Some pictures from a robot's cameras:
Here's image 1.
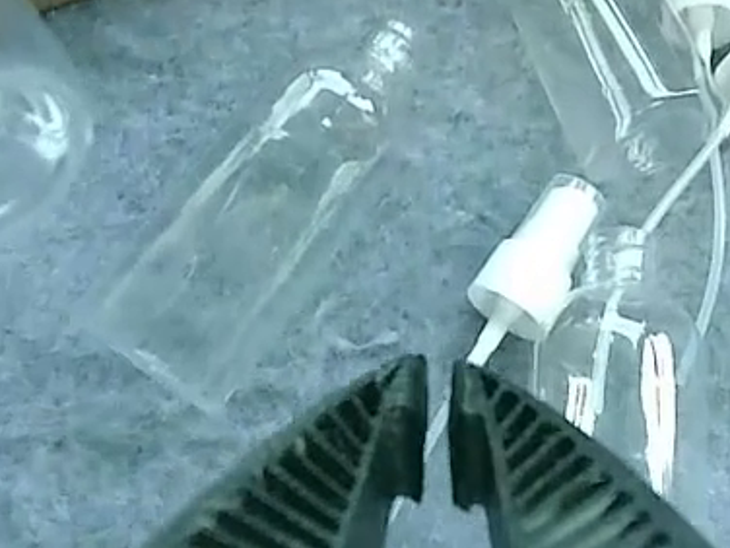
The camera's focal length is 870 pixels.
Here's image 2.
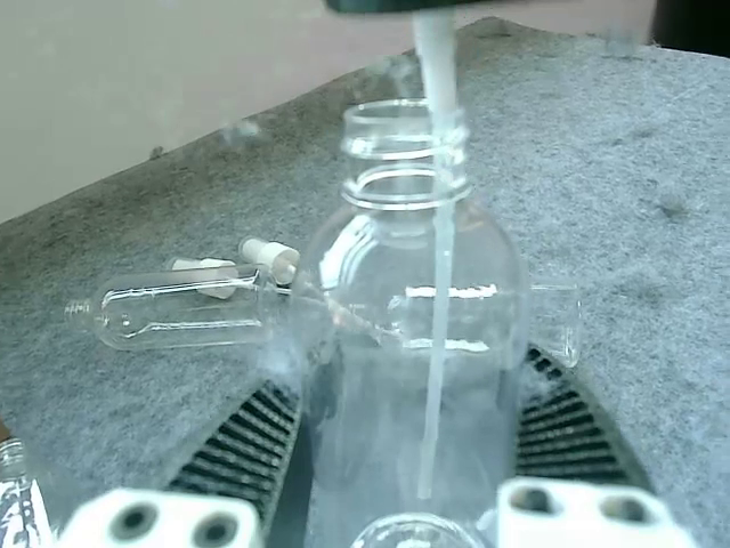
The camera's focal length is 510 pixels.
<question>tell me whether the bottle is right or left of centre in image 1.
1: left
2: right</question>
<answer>1</answer>
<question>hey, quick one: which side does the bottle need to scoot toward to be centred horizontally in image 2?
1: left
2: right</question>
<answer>2</answer>
